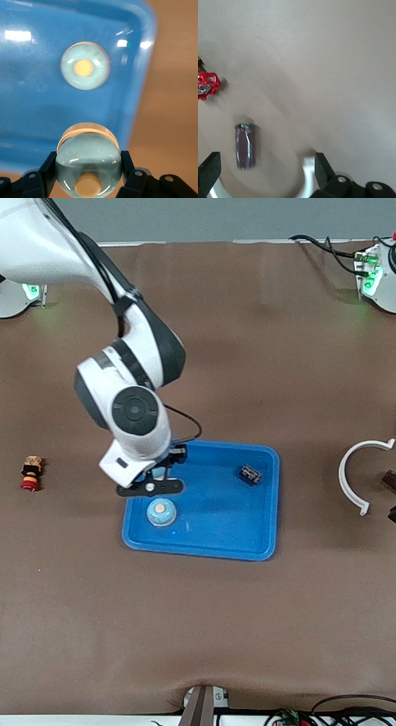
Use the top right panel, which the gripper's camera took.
Question: longest dimension the capacitor @ (245,147)
Answer: About 66 millimetres.

Question: I'm curious how wide the capacitor @ (245,147) is.
Answer: About 29 millimetres.

Question: Estimate the distance from the camera to the capacitor @ (245,147).
Answer: About 227 millimetres.

